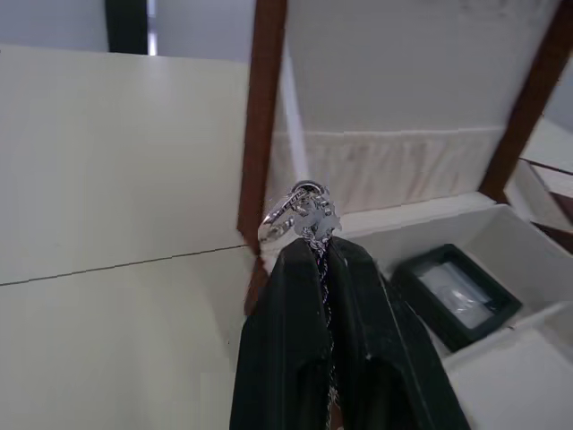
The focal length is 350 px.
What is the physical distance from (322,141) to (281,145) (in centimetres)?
2.7

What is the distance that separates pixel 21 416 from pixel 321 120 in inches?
8.09

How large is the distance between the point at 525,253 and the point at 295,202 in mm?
251

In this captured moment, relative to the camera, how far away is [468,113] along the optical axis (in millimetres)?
247

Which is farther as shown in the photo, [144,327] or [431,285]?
[431,285]

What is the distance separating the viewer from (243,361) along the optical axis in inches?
2.40

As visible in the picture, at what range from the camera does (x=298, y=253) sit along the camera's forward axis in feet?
0.27

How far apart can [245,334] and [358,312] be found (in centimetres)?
2.1

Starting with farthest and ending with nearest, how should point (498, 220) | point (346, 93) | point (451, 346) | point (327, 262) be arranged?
1. point (498, 220)
2. point (451, 346)
3. point (346, 93)
4. point (327, 262)

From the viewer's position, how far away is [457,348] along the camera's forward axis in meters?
0.23

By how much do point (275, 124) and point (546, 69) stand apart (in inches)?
8.30

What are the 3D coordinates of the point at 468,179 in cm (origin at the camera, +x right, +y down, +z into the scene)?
(14.8, -2.8, 28.6)

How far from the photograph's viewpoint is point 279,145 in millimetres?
184

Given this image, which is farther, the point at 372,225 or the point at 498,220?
the point at 498,220

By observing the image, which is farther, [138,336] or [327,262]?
[138,336]

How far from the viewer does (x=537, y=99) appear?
0.26 metres

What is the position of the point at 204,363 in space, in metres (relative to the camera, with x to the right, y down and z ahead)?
(-0.047, 0.085, 0.200)

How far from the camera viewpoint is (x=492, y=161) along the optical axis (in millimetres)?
288

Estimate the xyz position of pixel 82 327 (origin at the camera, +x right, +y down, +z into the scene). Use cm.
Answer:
(-11.7, 6.5, 20.1)

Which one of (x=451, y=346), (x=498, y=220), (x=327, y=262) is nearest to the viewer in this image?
(x=327, y=262)

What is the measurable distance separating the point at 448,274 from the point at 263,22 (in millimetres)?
224

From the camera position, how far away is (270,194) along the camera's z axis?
0.643 feet

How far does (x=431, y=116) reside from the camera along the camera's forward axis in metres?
0.23
